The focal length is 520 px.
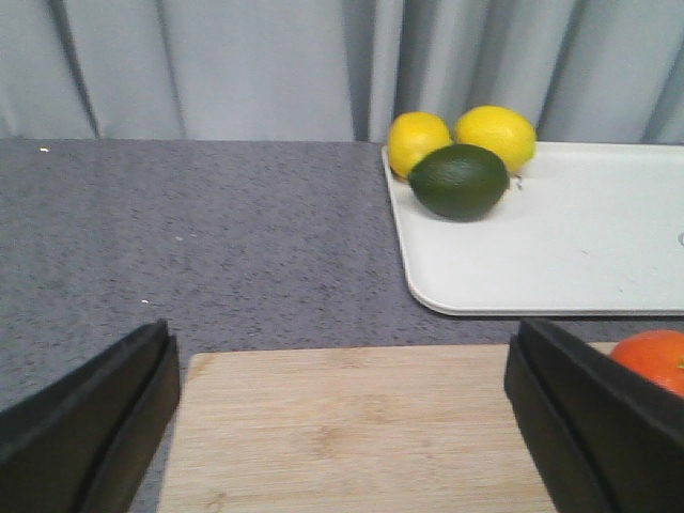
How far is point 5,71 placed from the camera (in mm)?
513

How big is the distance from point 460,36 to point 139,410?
56.2cm

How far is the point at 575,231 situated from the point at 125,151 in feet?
1.482

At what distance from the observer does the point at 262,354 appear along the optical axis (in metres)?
0.324

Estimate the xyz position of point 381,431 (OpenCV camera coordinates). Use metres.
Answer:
(0.021, 0.109, 0.289)

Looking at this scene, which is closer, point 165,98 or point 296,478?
point 296,478

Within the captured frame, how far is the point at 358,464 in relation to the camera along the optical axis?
0.273 metres

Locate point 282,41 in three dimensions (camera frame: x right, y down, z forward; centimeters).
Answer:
(-6.1, -19.3, 52.9)

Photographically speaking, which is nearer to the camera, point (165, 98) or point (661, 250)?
point (661, 250)

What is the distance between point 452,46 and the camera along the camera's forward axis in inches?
22.35

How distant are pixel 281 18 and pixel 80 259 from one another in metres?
0.291

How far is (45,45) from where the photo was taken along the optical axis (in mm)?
502

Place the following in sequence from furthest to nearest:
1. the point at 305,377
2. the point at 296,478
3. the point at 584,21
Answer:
1. the point at 584,21
2. the point at 305,377
3. the point at 296,478

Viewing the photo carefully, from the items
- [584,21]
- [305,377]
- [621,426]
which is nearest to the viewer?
[621,426]

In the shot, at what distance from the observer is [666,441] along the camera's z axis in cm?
6.4

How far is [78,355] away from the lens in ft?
1.106

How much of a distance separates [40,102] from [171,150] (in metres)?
0.135

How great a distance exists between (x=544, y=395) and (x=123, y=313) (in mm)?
335

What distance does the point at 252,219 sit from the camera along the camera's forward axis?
46.7 centimetres

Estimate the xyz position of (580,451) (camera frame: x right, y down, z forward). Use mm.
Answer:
(36, 33, 81)

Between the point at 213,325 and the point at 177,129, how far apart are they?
0.292 m

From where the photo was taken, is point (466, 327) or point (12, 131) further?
point (12, 131)

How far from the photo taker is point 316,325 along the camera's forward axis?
36.8 cm
